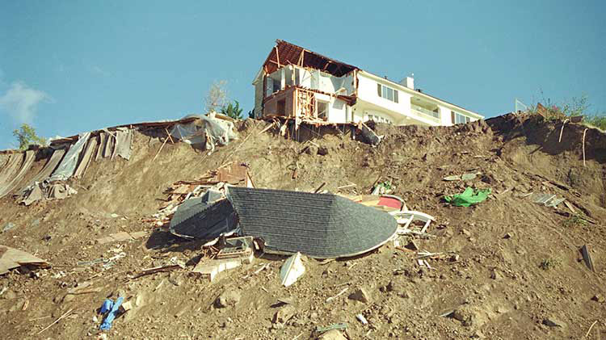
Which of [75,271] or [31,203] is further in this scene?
[31,203]

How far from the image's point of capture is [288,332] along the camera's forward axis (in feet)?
27.9

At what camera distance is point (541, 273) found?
10.2 meters

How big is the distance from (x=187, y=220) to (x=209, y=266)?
110 inches

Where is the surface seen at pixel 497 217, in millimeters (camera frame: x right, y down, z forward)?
(5267, 1292, 12500)

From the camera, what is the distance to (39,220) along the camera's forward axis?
16.4 metres

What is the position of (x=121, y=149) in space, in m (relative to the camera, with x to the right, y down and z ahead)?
(-7.93, -0.88, 20.16)

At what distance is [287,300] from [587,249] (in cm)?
727

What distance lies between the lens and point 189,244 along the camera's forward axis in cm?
1238

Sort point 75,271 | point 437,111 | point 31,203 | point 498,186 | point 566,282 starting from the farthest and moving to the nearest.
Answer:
point 437,111 → point 31,203 → point 498,186 → point 75,271 → point 566,282

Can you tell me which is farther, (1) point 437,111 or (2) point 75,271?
(1) point 437,111

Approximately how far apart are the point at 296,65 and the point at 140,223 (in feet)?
43.8

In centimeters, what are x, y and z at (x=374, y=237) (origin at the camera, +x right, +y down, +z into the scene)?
(166, 156, 1070)

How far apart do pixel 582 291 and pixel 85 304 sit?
10838mm

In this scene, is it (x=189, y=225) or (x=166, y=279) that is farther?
(x=189, y=225)

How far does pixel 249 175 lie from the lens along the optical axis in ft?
58.6

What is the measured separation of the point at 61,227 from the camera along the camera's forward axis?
50.7ft

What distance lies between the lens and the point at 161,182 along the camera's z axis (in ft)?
59.9

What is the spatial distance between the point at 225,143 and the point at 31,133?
769 inches

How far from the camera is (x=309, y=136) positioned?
2100 centimetres

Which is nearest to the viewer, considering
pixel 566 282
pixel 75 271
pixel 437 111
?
pixel 566 282

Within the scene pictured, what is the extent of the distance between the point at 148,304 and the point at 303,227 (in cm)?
378

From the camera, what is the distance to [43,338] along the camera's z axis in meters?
9.70
